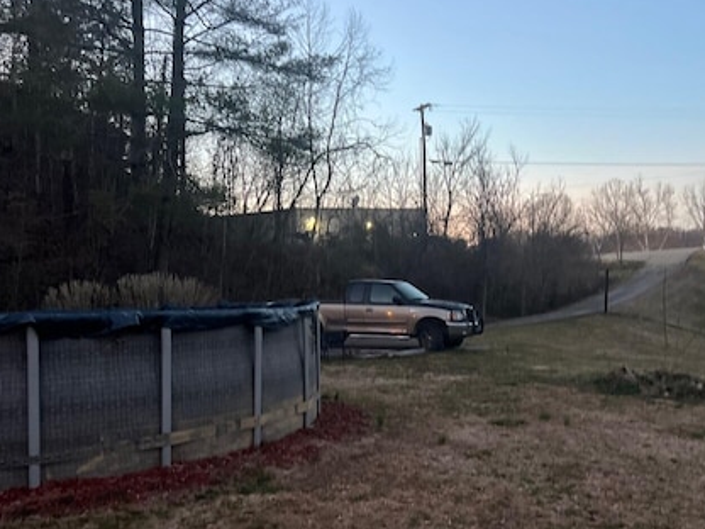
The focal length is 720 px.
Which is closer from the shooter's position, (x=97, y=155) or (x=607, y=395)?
(x=607, y=395)

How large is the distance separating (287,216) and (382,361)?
16.1 metres

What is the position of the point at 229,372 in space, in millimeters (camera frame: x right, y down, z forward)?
(-1119, 986, 6524)

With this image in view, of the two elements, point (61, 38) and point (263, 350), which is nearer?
point (263, 350)

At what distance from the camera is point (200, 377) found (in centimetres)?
624

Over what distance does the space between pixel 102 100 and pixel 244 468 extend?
14.4 metres

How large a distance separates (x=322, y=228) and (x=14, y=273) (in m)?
16.0

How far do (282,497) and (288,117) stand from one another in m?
19.0

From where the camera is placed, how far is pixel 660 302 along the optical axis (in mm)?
37155

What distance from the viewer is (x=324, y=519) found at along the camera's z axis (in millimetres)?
4928

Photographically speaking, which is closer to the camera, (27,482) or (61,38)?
(27,482)

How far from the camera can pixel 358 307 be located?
16.8m

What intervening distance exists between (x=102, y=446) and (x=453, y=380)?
7536mm

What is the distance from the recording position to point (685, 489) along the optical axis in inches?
243

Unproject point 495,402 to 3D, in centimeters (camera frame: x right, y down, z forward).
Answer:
(207, 200, 1021)

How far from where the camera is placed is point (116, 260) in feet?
70.6

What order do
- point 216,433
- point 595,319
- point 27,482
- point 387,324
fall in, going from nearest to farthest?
1. point 27,482
2. point 216,433
3. point 387,324
4. point 595,319

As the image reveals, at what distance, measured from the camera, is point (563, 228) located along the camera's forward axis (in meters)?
40.8

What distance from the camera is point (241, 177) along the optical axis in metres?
27.1

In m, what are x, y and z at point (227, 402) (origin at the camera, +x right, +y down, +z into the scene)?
(-1.14, 1.27, 6.52)

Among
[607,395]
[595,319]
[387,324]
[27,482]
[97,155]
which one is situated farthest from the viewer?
[595,319]

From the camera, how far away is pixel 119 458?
18.7 feet

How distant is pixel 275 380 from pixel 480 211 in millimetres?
31472
